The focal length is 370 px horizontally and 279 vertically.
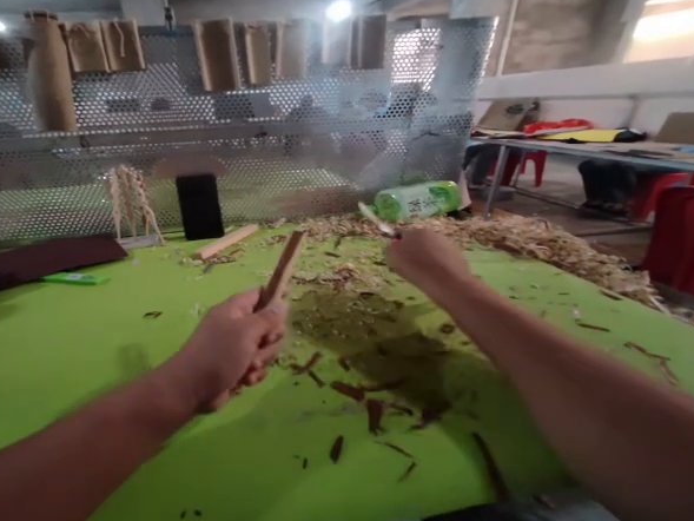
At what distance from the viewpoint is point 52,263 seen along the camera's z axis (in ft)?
1.755

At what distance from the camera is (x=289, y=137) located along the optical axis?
4.668 m

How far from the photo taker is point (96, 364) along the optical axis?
1.258 feet

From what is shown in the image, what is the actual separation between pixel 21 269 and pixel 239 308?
460 mm

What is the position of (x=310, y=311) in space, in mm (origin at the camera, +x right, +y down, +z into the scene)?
(-49, 84, 503)

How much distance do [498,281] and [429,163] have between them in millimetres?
412

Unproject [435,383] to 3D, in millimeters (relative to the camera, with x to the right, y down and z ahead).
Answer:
(74, 146, 411)

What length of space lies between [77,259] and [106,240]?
0.070 metres

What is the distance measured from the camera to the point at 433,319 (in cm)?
51.1

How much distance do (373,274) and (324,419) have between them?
30.2cm

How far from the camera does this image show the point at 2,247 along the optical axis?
62.5 cm

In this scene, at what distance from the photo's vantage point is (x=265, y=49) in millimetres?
584

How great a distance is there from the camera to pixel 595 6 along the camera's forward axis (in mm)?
5186

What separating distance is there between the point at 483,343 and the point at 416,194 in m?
0.499

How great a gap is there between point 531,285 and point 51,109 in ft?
2.597

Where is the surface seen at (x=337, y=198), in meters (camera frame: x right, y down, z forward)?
(-0.024, -0.211, 0.973)

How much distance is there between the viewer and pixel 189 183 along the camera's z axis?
661 millimetres

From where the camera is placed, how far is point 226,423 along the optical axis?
1.089 feet
